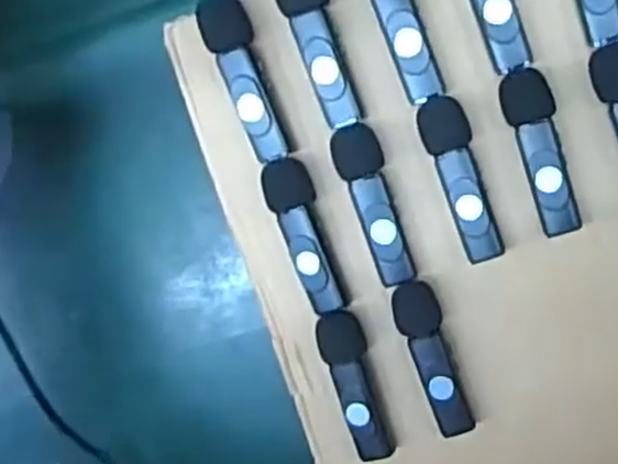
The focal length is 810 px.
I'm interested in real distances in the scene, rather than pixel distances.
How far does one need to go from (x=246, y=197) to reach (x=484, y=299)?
0.111 m

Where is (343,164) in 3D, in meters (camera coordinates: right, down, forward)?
(0.014, -0.026, 0.325)

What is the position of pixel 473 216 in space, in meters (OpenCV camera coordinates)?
(0.065, -0.006, 0.313)

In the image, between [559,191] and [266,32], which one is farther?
[266,32]

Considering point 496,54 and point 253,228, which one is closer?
point 496,54

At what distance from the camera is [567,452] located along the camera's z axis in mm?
324

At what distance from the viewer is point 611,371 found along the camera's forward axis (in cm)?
31.6

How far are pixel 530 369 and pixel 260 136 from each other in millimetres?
146

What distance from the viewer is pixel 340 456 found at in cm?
35.2

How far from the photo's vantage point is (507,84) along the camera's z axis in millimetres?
308

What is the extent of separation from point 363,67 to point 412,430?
0.508 feet

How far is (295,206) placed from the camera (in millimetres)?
333

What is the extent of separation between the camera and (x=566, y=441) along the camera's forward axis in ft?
1.064

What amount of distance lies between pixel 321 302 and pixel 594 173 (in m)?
0.123

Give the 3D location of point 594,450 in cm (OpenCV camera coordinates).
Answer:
(11.9, 9.2, 32.0)

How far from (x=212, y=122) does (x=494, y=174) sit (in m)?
0.120

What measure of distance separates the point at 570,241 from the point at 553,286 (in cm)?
2.0

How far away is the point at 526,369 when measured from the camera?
0.328 metres

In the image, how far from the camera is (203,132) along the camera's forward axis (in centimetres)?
35.5

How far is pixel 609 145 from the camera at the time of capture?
30.9 centimetres
